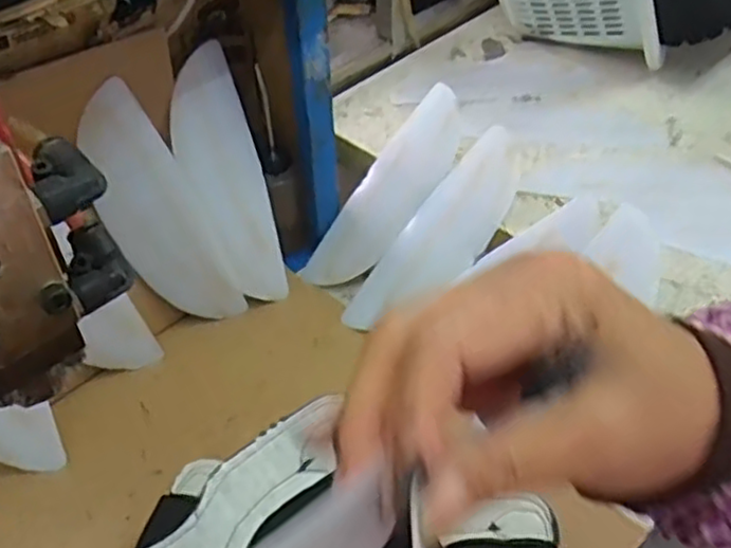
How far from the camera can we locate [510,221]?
2.081 feet

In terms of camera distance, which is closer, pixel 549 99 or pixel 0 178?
pixel 0 178

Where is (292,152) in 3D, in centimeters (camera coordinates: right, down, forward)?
(-6.4, -10.7, 64.5)

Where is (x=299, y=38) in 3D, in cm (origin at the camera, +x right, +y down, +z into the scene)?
(-5.0, -18.1, 56.0)

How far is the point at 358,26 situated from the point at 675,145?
0.41 m

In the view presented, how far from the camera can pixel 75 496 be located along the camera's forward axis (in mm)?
523

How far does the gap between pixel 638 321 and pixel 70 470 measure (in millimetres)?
462

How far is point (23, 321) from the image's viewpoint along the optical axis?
21.0 cm

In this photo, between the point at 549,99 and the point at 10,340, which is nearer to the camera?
the point at 10,340

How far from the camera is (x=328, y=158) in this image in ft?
2.12

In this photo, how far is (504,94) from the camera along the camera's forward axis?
2.548 feet

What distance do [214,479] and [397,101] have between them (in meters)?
0.56

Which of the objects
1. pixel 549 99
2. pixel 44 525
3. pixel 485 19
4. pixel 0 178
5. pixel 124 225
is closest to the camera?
pixel 0 178

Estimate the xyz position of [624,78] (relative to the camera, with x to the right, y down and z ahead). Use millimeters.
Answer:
(276, -208, 779)

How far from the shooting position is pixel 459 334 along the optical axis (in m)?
0.19

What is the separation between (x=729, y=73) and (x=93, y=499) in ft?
2.53

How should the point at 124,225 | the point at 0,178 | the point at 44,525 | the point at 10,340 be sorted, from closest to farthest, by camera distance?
the point at 0,178 < the point at 10,340 < the point at 44,525 < the point at 124,225

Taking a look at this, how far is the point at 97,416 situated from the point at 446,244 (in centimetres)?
31.6

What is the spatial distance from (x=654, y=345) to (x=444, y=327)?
0.209 feet

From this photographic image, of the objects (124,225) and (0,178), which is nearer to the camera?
(0,178)

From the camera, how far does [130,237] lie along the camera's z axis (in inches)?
22.78

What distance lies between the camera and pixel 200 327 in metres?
0.64

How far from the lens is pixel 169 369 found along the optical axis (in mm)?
607
